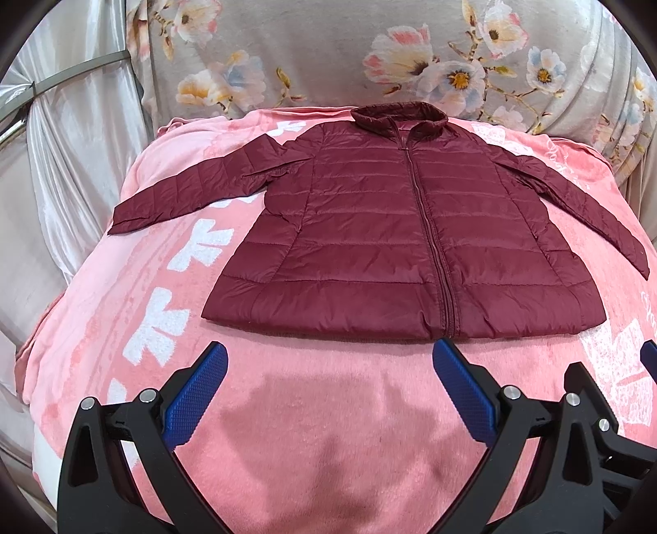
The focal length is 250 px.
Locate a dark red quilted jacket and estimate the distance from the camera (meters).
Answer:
[394, 230], 0.304 meters

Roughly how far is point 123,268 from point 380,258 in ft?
1.415

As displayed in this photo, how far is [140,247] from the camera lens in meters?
0.379

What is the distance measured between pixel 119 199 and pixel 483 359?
2.674ft

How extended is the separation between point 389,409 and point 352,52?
688 millimetres

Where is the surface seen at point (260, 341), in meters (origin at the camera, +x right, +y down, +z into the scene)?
(-0.069, 0.077, 0.244)

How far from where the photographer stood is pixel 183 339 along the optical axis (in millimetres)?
249

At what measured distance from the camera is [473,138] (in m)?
0.475

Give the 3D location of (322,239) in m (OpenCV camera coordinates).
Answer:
(-0.008, -0.033, 0.310)

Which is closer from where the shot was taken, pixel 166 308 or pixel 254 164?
pixel 166 308

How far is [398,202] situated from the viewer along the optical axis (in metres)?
0.351

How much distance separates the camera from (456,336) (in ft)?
0.652

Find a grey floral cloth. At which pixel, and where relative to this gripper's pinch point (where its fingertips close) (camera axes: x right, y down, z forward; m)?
(329, 54), offset (0.002, -0.555, 0.326)

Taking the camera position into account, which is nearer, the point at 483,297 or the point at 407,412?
the point at 407,412

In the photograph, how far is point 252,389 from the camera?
21.1cm

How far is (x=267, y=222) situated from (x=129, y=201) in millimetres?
413

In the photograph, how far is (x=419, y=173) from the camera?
41.7 cm

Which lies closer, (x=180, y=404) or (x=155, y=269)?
(x=180, y=404)

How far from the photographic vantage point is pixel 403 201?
0.354 metres

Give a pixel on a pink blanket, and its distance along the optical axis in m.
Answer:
[312, 411], 0.194 m
